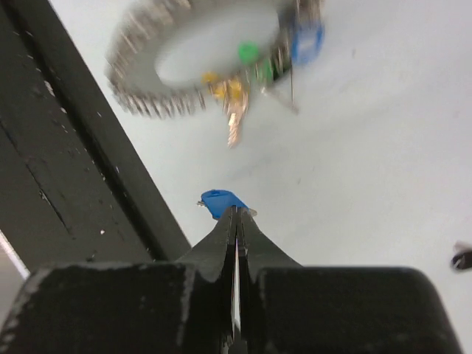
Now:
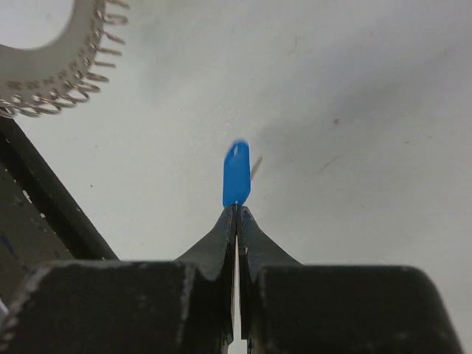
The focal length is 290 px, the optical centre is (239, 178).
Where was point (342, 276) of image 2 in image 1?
on the gripper
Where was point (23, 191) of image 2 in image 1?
[47, 80]
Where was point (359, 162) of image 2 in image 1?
[370, 90]
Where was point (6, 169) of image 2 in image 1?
[30, 55]
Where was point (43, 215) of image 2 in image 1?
[65, 109]
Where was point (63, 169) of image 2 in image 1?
[99, 63]
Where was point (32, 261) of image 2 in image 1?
[41, 158]
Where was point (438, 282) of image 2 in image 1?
[418, 195]
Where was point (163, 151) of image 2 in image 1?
[209, 58]
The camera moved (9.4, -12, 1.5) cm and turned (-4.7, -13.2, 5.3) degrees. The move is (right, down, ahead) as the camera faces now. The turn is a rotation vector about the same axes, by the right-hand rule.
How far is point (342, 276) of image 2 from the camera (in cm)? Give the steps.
Same point in image 1: it moves with the camera, so can't triangulate
Depth by eye ≈ 3.4 cm
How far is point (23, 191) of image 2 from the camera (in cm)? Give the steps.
Same point in image 1: (47, 80)
Lens distortion: small
With the camera's turn undone = (47, 80) rotated by (4.7, 13.2, -5.3) degrees = (120, 80)
Parallax in y = 80 - 191 = -111 px
Pixels from centre = 80 - 178 = -98 px
Depth = (focal length · move down - pixels from centre · move ahead) / parallax = (290 · (-12) - (-98) · 1.5) / (-111) = (-3480 - (-147)) / (-111) = -3333 / (-111) = 30.0 cm
